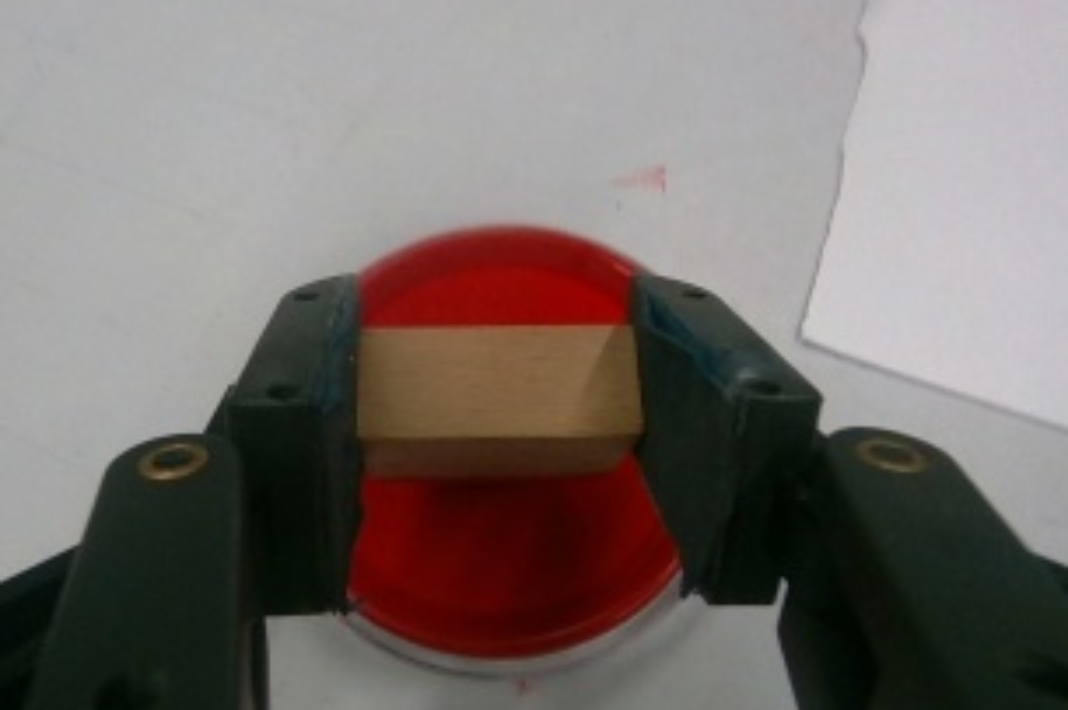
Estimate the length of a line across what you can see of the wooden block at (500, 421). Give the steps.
Actual size ≈ 2.0 cm
Edge pixels: (500, 327), (500, 473)
Size in pixels = 473 - 327 = 146 px
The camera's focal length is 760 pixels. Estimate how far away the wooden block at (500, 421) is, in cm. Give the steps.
Depth = focal length × actual size / size in pixels = 760 × 2.0 / 146 = 10.4 cm
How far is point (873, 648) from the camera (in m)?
0.065
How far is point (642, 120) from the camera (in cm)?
16.4
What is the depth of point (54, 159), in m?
0.179
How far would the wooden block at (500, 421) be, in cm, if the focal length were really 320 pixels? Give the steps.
Depth = focal length × actual size / size in pixels = 320 × 2.0 / 146 = 4.4 cm
